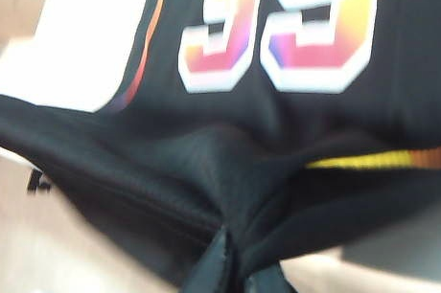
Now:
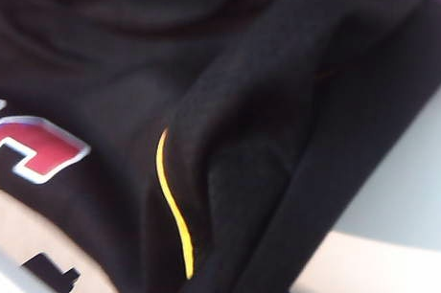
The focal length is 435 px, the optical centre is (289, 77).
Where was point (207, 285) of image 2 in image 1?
on the gripper
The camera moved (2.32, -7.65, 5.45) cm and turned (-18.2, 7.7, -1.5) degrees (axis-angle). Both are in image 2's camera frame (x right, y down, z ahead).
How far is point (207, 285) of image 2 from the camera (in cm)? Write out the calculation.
In image 1: it moves with the camera, so can't triangulate
Estimated depth ~ 7.8 cm
